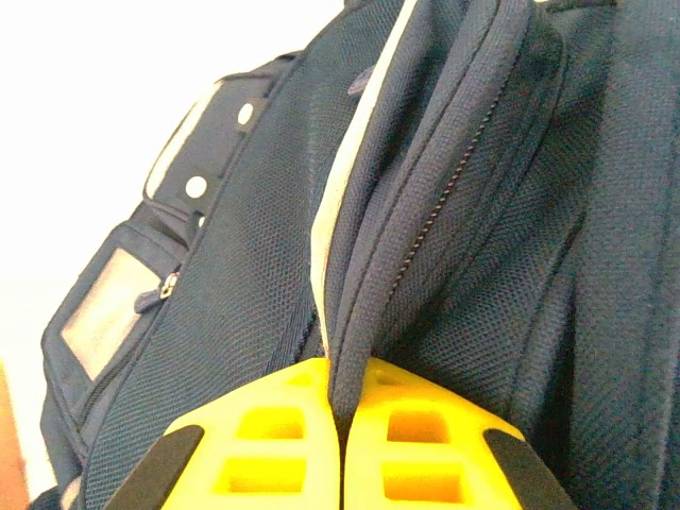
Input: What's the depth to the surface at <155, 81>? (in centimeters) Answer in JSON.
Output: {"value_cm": 43.1}
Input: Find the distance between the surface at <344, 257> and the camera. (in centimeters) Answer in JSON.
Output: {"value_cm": 8.3}
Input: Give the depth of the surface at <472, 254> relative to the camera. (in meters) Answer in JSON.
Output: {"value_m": 0.083}
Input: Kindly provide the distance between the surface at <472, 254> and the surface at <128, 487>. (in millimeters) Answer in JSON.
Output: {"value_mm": 68}
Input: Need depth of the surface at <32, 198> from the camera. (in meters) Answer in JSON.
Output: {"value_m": 0.426}
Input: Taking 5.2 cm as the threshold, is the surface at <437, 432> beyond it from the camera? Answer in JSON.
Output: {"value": true}
